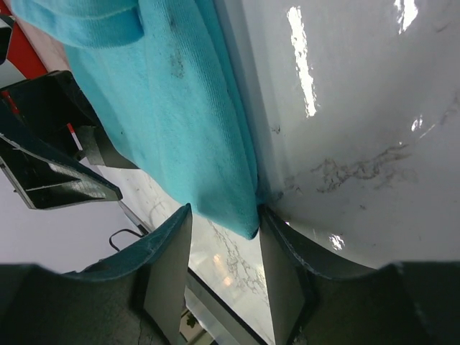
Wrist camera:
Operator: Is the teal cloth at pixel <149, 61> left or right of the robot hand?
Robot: Left, I think.
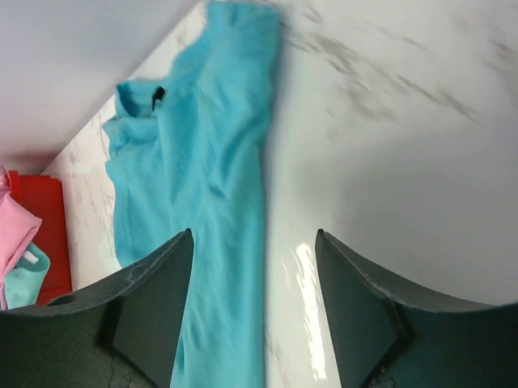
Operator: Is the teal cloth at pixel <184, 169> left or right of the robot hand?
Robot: Left, I think.
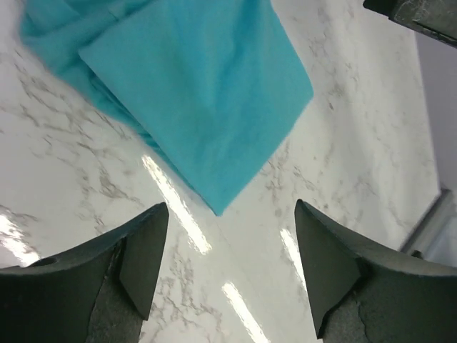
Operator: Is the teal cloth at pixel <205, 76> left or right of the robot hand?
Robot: Left, I think.
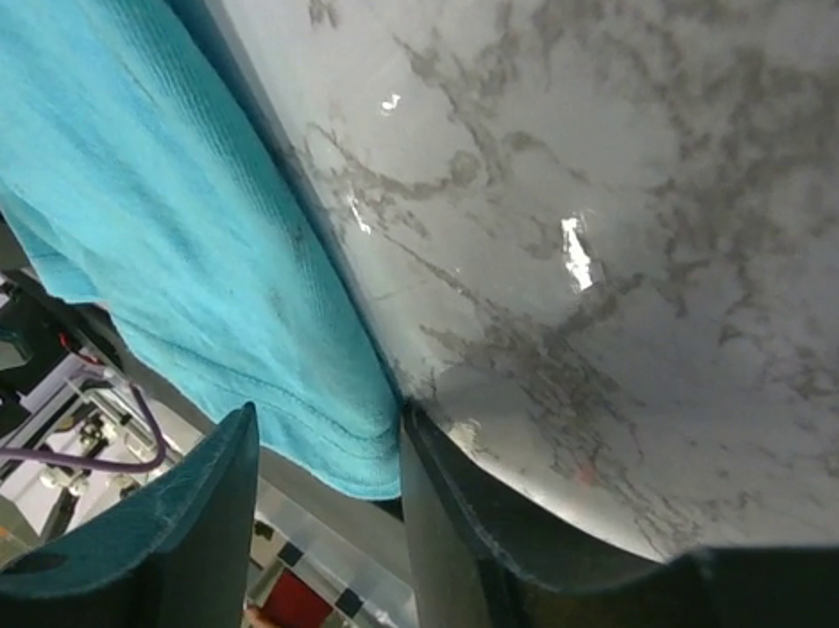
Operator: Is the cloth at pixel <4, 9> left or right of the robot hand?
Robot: Left, I think.
